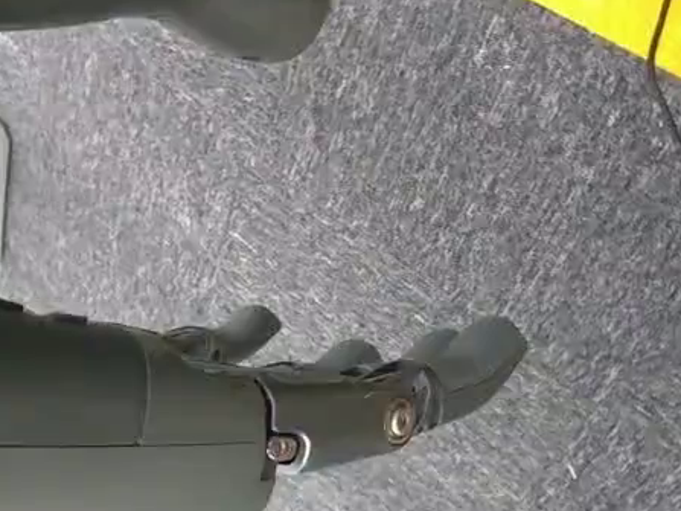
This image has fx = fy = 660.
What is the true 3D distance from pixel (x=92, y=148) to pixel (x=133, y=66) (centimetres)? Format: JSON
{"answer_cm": 16.1}
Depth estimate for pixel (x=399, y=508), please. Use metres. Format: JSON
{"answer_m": 0.845}
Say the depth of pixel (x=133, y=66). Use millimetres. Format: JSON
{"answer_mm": 843}
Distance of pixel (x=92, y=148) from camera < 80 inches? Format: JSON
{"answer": true}
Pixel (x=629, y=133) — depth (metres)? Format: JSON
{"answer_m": 0.535}
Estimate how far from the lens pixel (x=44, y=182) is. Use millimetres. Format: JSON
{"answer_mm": 1037}
